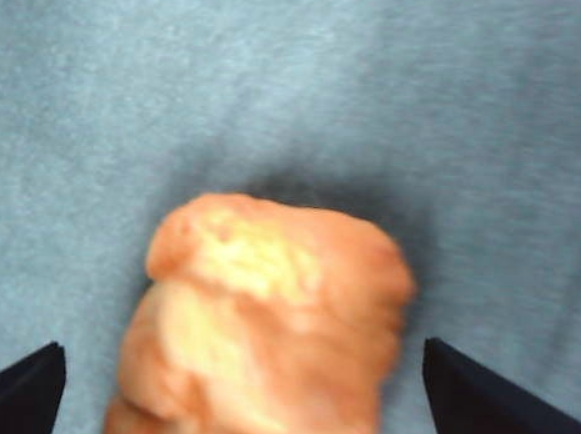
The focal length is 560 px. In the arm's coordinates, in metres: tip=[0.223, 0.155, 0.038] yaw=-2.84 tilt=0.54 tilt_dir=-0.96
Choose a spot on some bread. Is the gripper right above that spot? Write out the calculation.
Bread: at (259, 363)
Spot straight below the gripper: (248, 358)
Gap right in the image ≈ 0.006 m
Gap up in the image ≈ 0.001 m
Image right, in the arm's axes = (cos(yaw), sin(yaw)) = (cos(-2.84), sin(-2.84)) = (-0.955, -0.297)
Image up, in the arm's axes = (-sin(yaw), cos(yaw)) = (0.297, -0.955)
Move = gap right * image right + gap up * image up = 0.006 * (-0.955, -0.297) + 0.001 * (0.297, -0.955) = (-0.005, -0.003) m
New position = tip + move = (0.223, 0.155) + (-0.005, -0.003) = (0.218, 0.152) m
Distance to move = sqrt((-0.005)^2 + (-0.003)^2) = 0.006 m
Lined up (within 0.02 m)? 0.006 < 0.02, so yes
